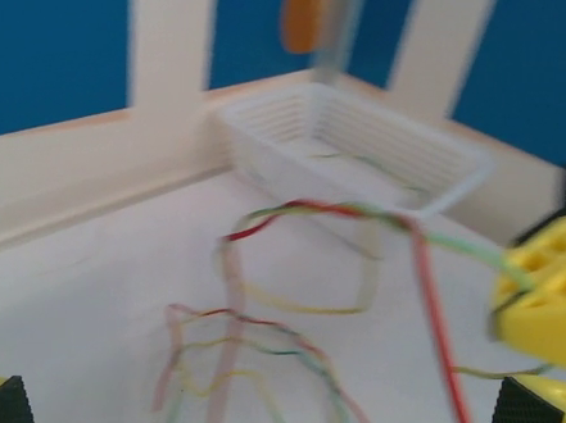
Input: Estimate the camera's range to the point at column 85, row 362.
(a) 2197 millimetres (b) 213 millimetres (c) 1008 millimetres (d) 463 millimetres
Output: d
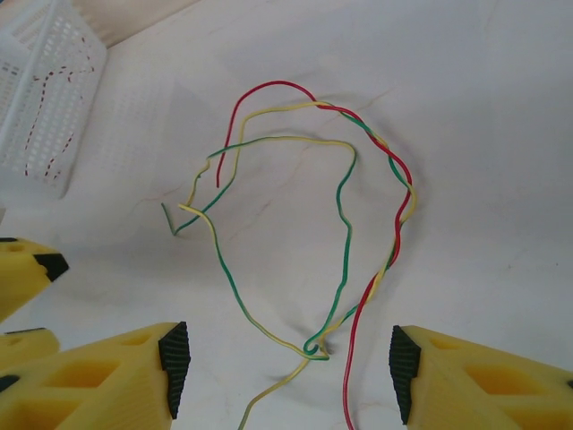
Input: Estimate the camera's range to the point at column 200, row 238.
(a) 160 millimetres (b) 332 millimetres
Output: b
